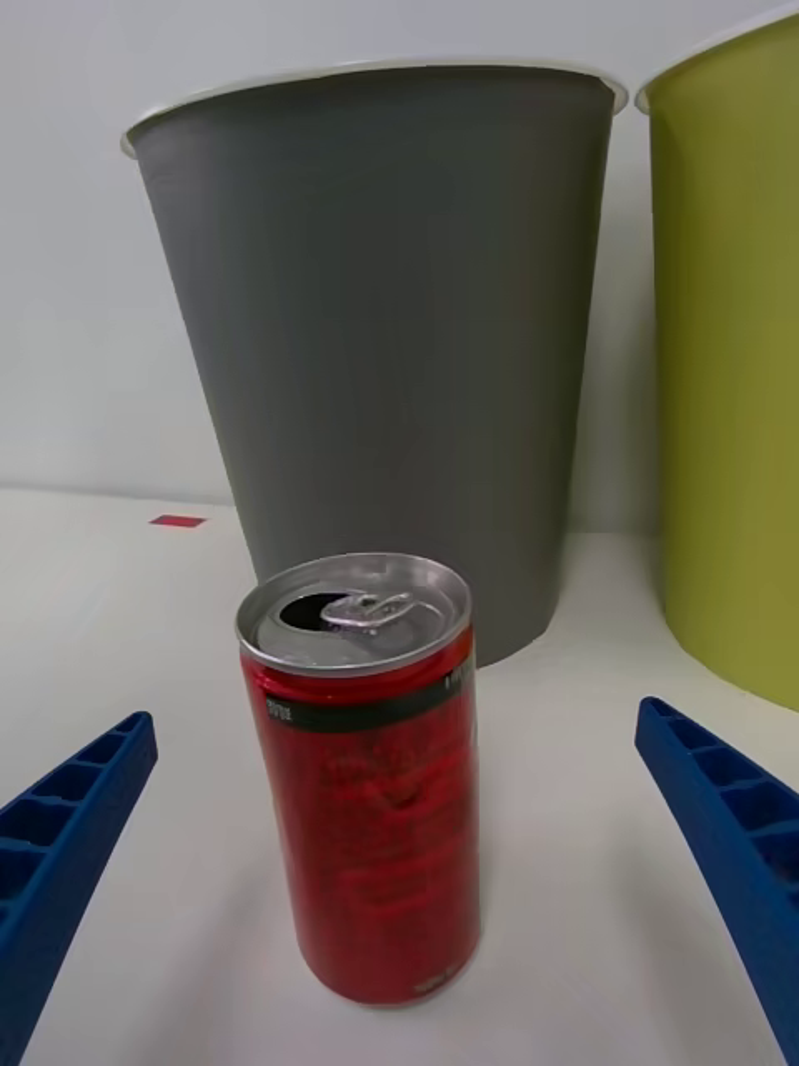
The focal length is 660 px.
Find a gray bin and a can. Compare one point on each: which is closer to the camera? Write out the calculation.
Gray bin: at (375, 333), depth: about 22.5 cm
Can: at (368, 777), depth: about 13.3 cm
Comparison: 13.3 < 22.5
Closer: can
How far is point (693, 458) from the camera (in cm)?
26.0
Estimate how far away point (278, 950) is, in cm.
18.2
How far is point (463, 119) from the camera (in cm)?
19.5
